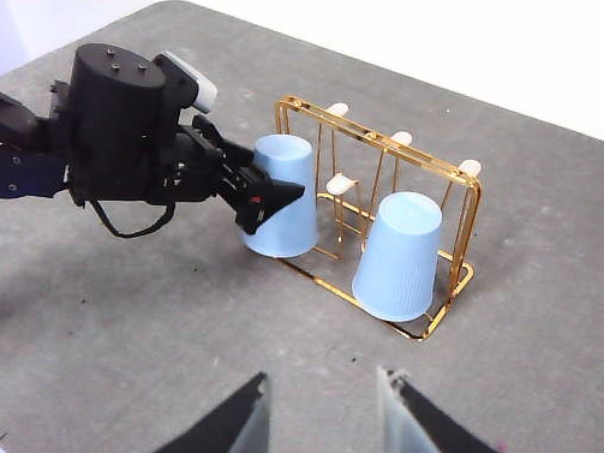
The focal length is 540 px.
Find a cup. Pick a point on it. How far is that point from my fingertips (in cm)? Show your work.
Where the fingertips would meet: at (333, 385), depth ≈ 13.4 cm
Cup: at (392, 285), depth ≈ 49.0 cm
Forward = object depth - fingertip depth = 49.0 - 13.4 = 35.6 cm
Right of the fingertips ≈ 5.3 cm
Down from the fingertips ≈ -2.2 cm
Straight-line distance = √(forward² + right² + down²) = √(35.6² + 5.3² + (-2.2)²) = 36.1 cm
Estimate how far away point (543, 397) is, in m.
0.519
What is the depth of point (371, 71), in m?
0.895
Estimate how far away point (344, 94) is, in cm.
84.6
